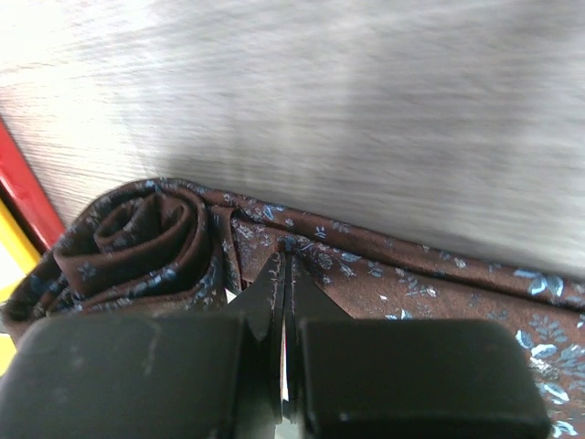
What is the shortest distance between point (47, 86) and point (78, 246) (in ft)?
0.370

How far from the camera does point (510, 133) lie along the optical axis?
0.084 m

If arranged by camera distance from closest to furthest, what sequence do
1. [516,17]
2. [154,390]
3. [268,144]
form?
[154,390] → [516,17] → [268,144]

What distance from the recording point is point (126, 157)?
185 millimetres

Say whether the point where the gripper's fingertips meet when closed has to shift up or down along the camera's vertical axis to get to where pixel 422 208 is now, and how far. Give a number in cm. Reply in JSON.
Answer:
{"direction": "up", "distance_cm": 2.1}

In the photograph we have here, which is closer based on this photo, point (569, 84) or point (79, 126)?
point (569, 84)

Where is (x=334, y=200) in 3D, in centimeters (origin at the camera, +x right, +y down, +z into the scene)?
(1.4, -0.6, 12.6)

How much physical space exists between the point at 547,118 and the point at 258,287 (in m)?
0.082

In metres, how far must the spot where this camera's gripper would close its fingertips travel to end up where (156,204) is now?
0.062

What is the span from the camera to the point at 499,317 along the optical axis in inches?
4.30

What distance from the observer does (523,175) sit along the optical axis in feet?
0.288

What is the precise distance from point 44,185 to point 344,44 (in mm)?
275

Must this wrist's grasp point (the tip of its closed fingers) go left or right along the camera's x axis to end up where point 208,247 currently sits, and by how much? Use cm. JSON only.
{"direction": "left", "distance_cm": 3.2}

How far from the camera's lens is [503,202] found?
3.70 inches

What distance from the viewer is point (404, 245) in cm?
11.7

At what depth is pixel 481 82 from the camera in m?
0.082

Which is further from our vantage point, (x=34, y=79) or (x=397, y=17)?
(x=34, y=79)

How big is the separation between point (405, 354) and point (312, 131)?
0.300 feet

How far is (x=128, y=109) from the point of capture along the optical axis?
0.529 feet

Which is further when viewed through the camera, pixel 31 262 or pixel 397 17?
pixel 31 262

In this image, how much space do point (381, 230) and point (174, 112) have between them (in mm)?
95

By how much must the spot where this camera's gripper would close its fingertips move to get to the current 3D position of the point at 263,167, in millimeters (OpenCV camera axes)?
(-9, -37, -14)

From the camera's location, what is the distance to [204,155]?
0.150m

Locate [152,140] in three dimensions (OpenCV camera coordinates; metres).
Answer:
(-0.065, -0.036, 0.165)

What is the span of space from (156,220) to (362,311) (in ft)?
0.305

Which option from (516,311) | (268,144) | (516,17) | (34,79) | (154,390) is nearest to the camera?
(154,390)

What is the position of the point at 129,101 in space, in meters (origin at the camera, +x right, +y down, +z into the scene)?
(-0.073, -0.052, 0.158)
